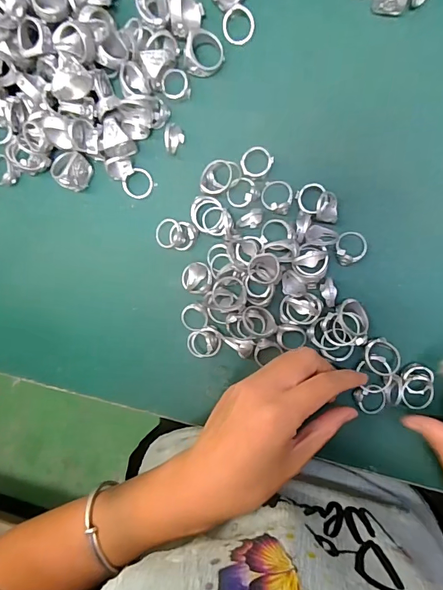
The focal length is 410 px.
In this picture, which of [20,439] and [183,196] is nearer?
[183,196]

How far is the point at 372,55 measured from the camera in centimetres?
30.1

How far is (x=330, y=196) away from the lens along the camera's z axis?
11.61 inches

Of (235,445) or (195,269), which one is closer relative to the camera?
(235,445)

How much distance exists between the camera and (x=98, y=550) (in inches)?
10.09

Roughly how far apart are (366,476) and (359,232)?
20.2 cm

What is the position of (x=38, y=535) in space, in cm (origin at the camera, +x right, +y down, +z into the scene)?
(-13.1, 17.5, 27.5)

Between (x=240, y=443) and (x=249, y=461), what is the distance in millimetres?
11

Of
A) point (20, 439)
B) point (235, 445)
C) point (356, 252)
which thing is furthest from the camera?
point (20, 439)

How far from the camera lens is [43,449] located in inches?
42.38

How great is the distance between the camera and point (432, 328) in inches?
11.34

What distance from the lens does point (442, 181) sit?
0.290 meters

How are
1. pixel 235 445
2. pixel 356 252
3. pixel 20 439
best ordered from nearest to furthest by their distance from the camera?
pixel 235 445 → pixel 356 252 → pixel 20 439

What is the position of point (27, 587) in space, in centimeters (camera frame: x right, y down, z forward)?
(-13.0, 19.8, 25.4)

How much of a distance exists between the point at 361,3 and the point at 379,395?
0.884 ft

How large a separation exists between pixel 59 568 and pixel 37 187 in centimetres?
28.0

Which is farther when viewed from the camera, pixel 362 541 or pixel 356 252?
pixel 356 252

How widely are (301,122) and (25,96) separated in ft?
0.657

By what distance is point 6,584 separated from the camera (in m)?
0.258

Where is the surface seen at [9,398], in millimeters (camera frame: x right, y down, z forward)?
(-571, 290, 1081)

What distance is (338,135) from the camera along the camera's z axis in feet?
1.000

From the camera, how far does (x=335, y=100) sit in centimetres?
30.6

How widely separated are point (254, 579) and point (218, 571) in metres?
0.017
